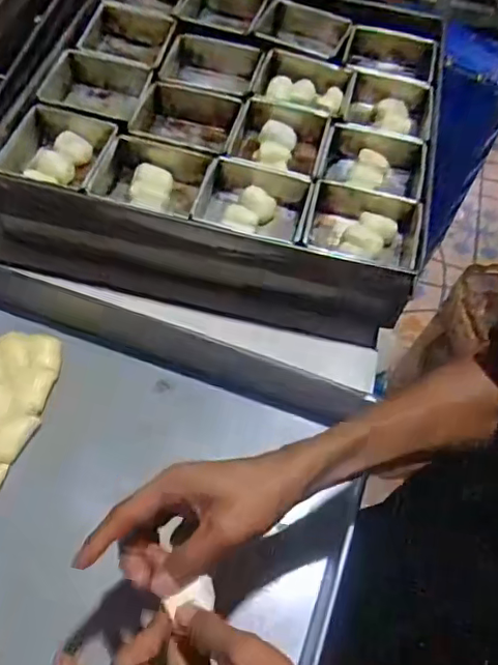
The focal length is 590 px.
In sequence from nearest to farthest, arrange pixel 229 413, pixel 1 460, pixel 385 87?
pixel 1 460 < pixel 229 413 < pixel 385 87

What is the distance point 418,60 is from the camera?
2.617 ft

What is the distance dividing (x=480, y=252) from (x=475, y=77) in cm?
65.0

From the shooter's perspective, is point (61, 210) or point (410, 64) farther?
point (410, 64)

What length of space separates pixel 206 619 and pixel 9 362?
35.6cm

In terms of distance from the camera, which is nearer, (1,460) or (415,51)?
(1,460)

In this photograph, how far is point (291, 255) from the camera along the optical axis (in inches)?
22.56

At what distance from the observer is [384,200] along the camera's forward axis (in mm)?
632

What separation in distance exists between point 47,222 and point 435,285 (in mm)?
1448

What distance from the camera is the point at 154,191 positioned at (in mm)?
626

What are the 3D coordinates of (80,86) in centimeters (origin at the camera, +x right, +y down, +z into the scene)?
(-20.1, -29.0, 71.9)

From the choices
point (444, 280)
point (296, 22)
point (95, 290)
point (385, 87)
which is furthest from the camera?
point (444, 280)

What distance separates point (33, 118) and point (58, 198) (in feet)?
0.388

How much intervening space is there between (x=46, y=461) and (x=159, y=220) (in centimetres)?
25.5

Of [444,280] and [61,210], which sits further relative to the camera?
[444,280]

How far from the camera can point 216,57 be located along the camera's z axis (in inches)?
29.92

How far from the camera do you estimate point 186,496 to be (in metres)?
0.358

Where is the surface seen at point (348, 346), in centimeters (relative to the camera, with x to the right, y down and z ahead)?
(10.6, 1.6, 64.0)

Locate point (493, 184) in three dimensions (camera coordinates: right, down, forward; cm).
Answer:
(78.4, -46.9, 197.3)

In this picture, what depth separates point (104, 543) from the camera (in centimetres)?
35.1

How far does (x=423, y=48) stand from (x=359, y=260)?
38.0 centimetres

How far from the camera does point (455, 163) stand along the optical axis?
155.8 cm

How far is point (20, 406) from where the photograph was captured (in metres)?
0.560
